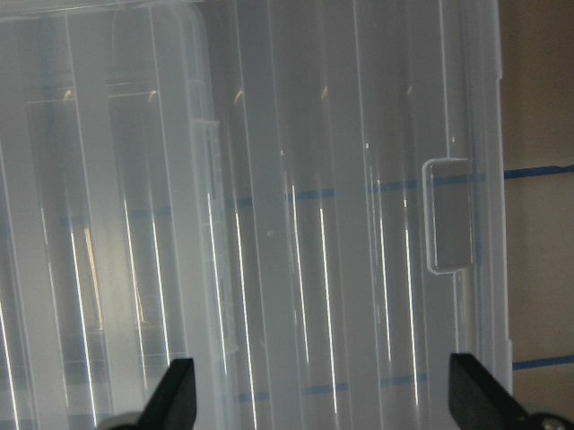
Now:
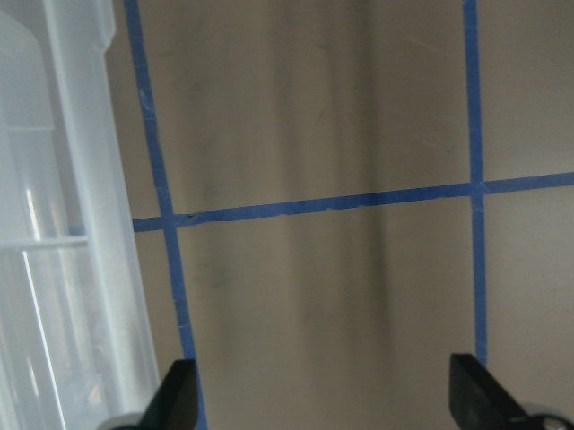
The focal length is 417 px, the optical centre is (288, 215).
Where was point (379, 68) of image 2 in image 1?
[409, 102]
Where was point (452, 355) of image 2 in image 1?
on the gripper
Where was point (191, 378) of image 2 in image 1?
on the gripper
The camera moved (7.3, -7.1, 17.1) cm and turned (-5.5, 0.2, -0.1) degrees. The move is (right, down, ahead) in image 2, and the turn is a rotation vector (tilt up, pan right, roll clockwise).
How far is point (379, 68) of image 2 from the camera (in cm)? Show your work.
Match in image 1: (409, 102)
Lens distortion: small
Corrected for the turn = (409, 102) rotated by (5.5, -0.2, 0.1) degrees = (411, 58)
Parallax in x = 411 - 379 = 32 px
Pixels from centre = 411 - 288 = 123 px
Depth = (focal length * move right - pixels from centre * move ahead) / parallax = (417 * 7.3 - 123 * 17.1) / 32 = (3044.1 - 2103.3) / 32 = 940.8 / 32 = 29.4 cm
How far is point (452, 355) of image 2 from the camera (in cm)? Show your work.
Match in image 1: it moves with the camera, so can't triangulate
Estimated depth ≈ 14.1 cm
